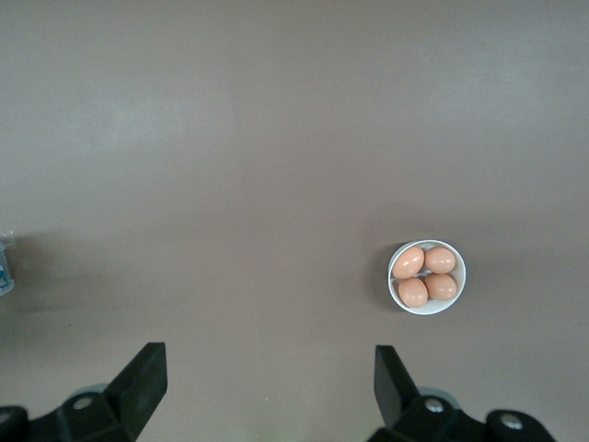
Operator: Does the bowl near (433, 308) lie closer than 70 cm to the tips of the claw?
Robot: Yep.
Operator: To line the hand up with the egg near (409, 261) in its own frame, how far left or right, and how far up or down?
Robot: Right by 18.7 cm, down by 4.4 cm.
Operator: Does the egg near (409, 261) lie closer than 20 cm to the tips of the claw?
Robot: Nope.
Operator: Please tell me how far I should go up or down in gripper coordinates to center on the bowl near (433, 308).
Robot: Down by 11.6 cm.
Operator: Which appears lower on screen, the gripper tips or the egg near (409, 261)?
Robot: The gripper tips.
